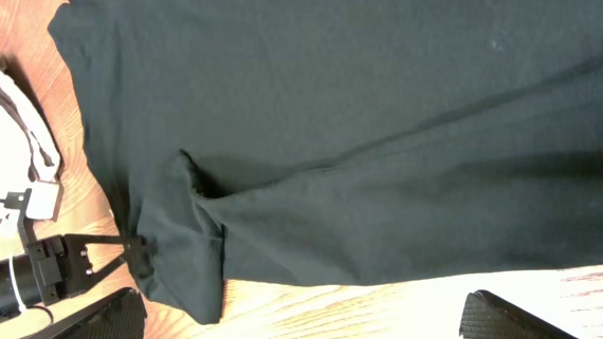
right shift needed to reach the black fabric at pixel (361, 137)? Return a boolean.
True
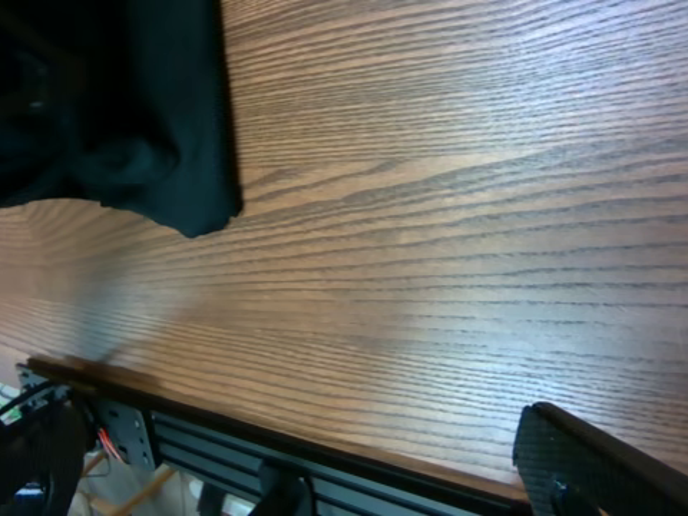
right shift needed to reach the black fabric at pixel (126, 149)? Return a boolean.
False
